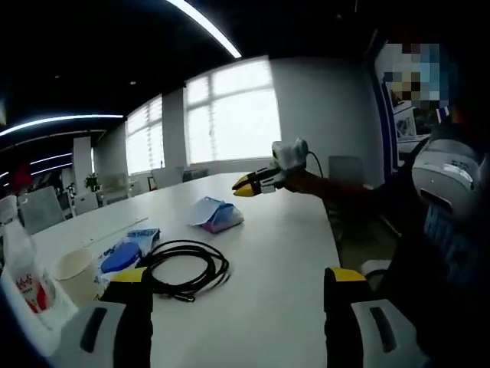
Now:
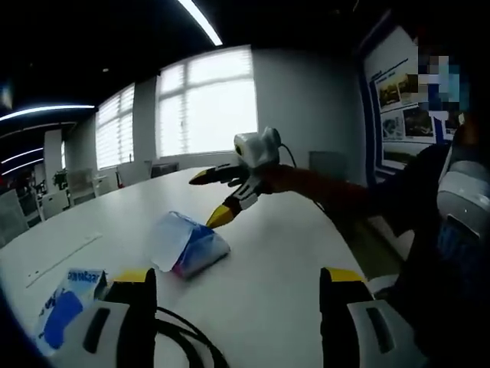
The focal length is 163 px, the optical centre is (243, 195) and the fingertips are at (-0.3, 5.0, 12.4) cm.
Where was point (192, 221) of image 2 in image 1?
[220, 201]
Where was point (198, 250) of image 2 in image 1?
[223, 215]
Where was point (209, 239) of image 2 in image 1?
[230, 209]
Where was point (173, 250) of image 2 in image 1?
[208, 214]
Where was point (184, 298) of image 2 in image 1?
[211, 241]
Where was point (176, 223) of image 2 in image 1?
[209, 203]
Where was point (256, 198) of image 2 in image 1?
[275, 190]
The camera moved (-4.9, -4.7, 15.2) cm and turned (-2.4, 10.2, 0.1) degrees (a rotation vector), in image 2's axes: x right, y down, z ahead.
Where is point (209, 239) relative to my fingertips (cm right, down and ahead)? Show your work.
Same point in image 1: (230, 209)
Lens distortion: small
With the camera's turn undone = (230, 209) rotated by (2.4, -10.2, -0.1) degrees = (200, 202)
Shift in y = 202 - 239 = -37 px
Pixels from centre = 202 - 195 = 7 px
Depth = (focal length * move down - pixels from centre * move ahead) / shift = (163 * (-4.7) - 7 * 15.2) / (-37) = (-766.1 - 106.4) / (-37) = -872.5 / (-37) = 23.6 cm
Right of the camera ~ -5.1 cm
Down from the camera ~ 6.7 cm
From the fingertips = (right, down, depth) - fingertips = (-5.1, 6.7, 23.6) - (-0.3, 5.0, 12.4) = (-4.8, 1.7, 11.2) cm
Between the fingers? no
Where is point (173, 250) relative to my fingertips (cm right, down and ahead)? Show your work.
Same point in image 1: (208, 214)
Lens distortion: too large to triangulate
Depth by eye ~ 20.6 cm
Right of the camera ~ -9.9 cm
Down from the camera ~ 7.8 cm
From the fingertips = (right, down, depth) - fingertips = (-9.9, 7.8, 20.6) - (-0.3, 5.0, 12.4) = (-9.6, 2.8, 8.2) cm
Between the fingers? no
